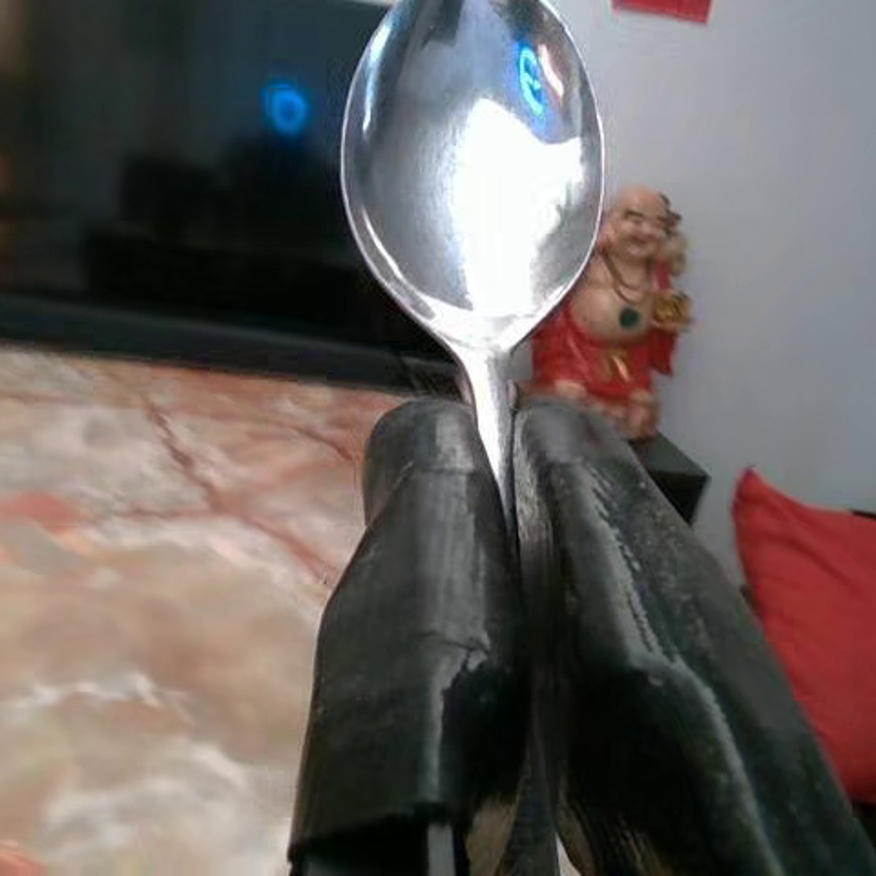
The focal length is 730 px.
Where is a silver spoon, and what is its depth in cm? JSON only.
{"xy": [475, 165], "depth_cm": 11.3}
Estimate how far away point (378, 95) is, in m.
0.112
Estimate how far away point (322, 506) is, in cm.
57.0
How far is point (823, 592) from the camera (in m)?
0.861
